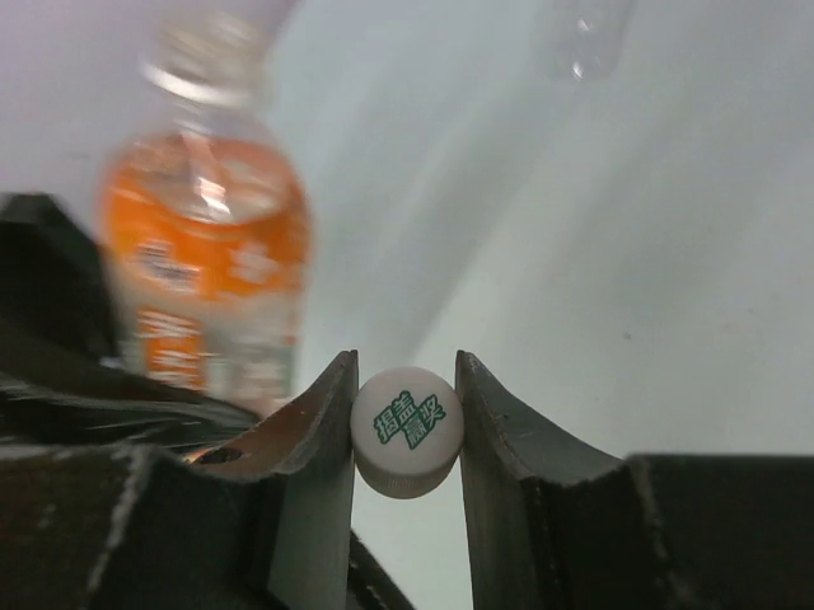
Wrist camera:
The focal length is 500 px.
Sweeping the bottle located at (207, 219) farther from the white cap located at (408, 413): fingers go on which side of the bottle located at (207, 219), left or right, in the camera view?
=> Right
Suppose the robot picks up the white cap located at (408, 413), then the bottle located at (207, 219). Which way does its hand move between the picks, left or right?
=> Left
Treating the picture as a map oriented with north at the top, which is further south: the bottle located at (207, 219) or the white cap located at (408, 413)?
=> The white cap
